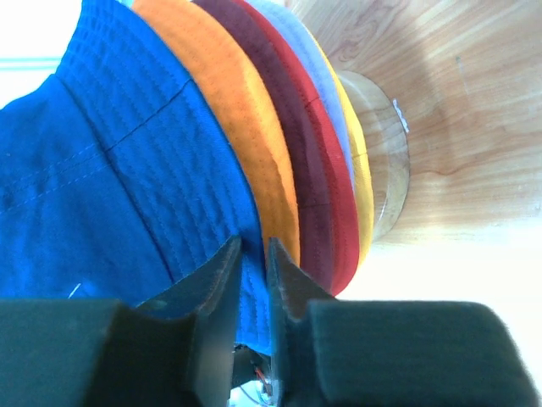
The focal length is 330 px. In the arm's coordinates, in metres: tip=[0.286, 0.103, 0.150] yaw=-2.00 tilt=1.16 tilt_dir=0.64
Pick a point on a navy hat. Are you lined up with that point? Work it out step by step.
Navy hat: at (124, 190)
Going straight down, the gripper lands at: (302, 232)
Offset right in the image ≈ -0.041 m
Offset up in the image ≈ 0.020 m
Image right, in the arm's axes = (cos(yaw), sin(yaw)) = (cos(-2.00), sin(-2.00)) = (-0.416, -0.909)
Image up, in the arm's axes = (-sin(yaw), cos(yaw)) = (0.909, -0.416)
Move = offset right × image right + offset up × image up = -0.041 × (-0.416, -0.909) + 0.020 × (0.909, -0.416) = (0.035, 0.029) m
Goal = tip + move = (0.286, 0.103) + (0.035, 0.029) = (0.321, 0.132) m
Distance to move = √(0.035² + 0.029²) = 0.045 m
Lined up (within 0.02 m)? 0.045 ≥ 0.02, so no
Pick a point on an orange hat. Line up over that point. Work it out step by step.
Orange hat: at (232, 86)
Going straight down, the gripper lands at: (302, 232)
Offset right in the image ≈ -0.017 m
Offset up in the image ≈ 0.066 m
Image right, in the arm's axes = (cos(yaw), sin(yaw)) = (cos(-2.00), sin(-2.00)) = (-0.416, -0.909)
Image up, in the arm's axes = (-sin(yaw), cos(yaw)) = (0.909, -0.416)
Move = offset right × image right + offset up × image up = -0.017 × (-0.416, -0.909) + 0.066 × (0.909, -0.416) = (0.067, -0.012) m
Goal = tip + move = (0.286, 0.103) + (0.067, -0.012) = (0.353, 0.091) m
Distance to move = √(0.067² + (-0.012)²) = 0.068 m
Already lined up (within 0.02 m)? 0.068 ≥ 0.02, so no
